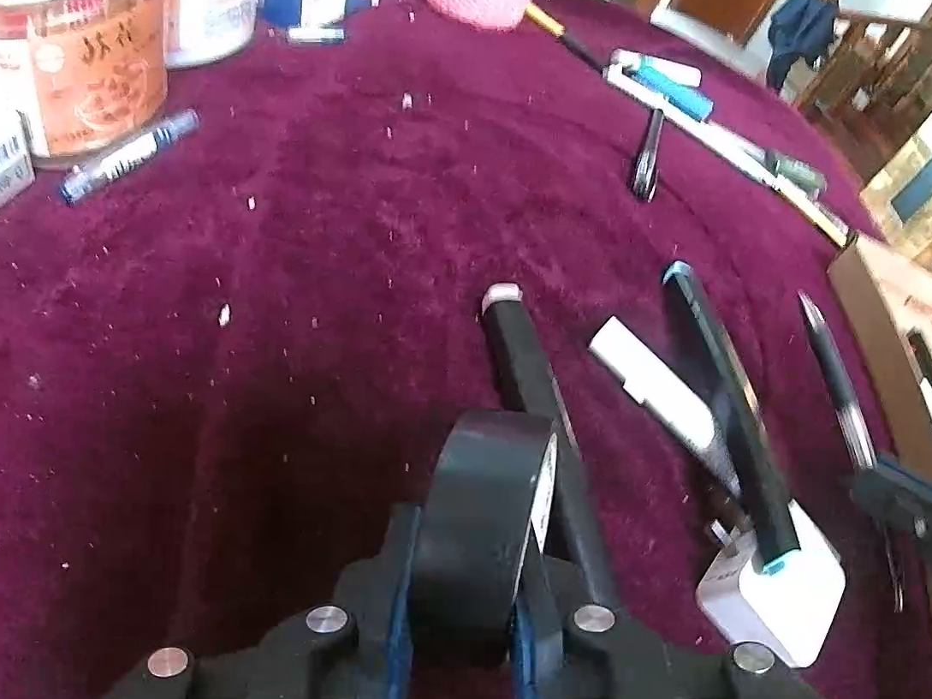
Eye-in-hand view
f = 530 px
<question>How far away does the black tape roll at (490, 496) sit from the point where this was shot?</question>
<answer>Approximately 9.2 centimetres.</answer>
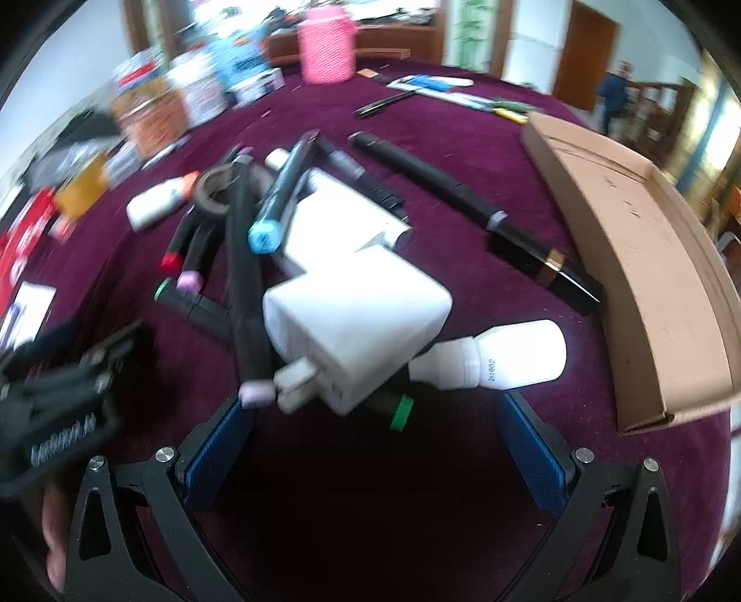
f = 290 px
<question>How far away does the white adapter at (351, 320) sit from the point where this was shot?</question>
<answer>Approximately 8.0 centimetres.</answer>
